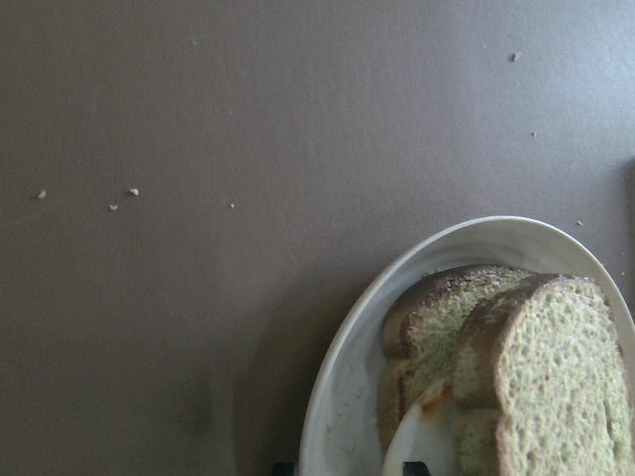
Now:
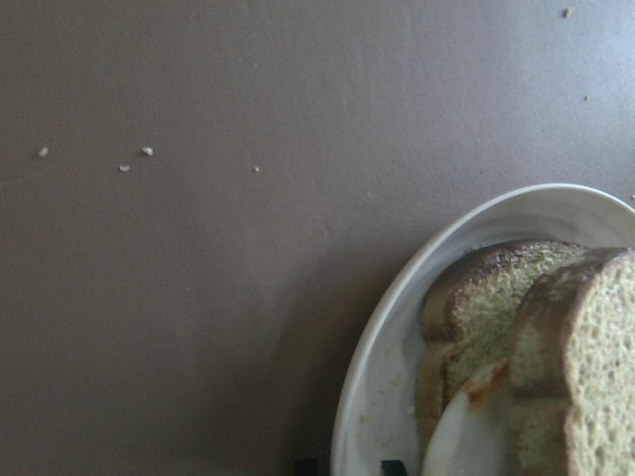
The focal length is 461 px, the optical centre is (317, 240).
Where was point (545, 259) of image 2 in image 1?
[492, 283]
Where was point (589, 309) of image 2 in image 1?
[519, 331]
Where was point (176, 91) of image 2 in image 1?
[159, 138]
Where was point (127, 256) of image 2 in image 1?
[115, 286]
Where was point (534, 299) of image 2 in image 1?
[473, 322]
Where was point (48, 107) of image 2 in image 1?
[45, 155]
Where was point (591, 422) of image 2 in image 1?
[522, 430]
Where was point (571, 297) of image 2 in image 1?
[503, 321]
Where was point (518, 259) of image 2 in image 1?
[467, 283]
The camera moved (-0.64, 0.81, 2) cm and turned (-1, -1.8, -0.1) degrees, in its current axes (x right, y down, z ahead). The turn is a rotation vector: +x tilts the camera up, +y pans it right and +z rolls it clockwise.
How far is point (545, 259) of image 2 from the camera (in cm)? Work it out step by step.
In image 1: (492, 283)
Lens distortion: small
Without the rotation = (492, 283) rotated by (1, 1.8, 0.1) degrees = (508, 276)
Parallax in x = 508 - 545 = -37 px
Pixels from centre = 508 - 317 = 191 px
Depth = (focal length × move right - pixels from centre × move ahead) / parallax = (461 × (-0.64) - 191 × 2) / (-37) = (-295.04 - 382) / (-37) = -677.04 / (-37) = 18.3 cm
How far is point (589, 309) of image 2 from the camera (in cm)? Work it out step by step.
In image 1: (519, 331)
Lens distortion: small
Without the rotation = (519, 331) rotated by (1, 1.8, 0.1) degrees = (536, 324)
Parallax in x = 536 - 589 = -53 px
Pixels from centre = 536 - 317 = 219 px
Depth = (focal length × move right - pixels from centre × move ahead) / parallax = (461 × (-0.64) - 219 × 2) / (-53) = (-295.04 - 438) / (-53) = -733.04 / (-53) = 13.8 cm
